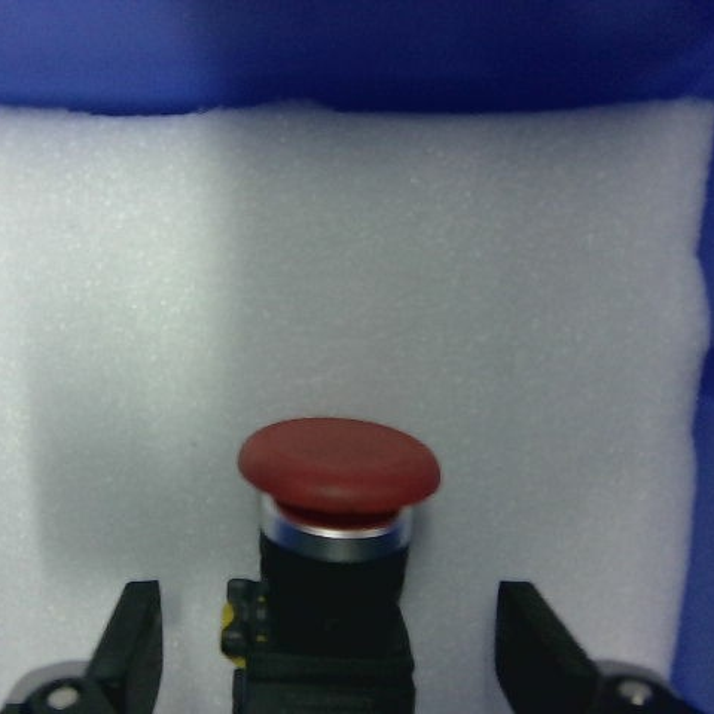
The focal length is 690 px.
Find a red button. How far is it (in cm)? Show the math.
Location: (333, 467)
Endpoints: (240, 469), (439, 469)
Size in the image = 439 - 240 = 199 px
Real size ≈ 4.3 cm
Depth = focal length * real size / size in the image = 690 * 4.3 / 199 = 14.9 cm
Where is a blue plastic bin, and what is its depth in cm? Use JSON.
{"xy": [95, 55], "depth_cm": 14.2}
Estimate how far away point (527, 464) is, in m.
0.173
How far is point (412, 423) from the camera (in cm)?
17.1
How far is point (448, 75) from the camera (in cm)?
14.9
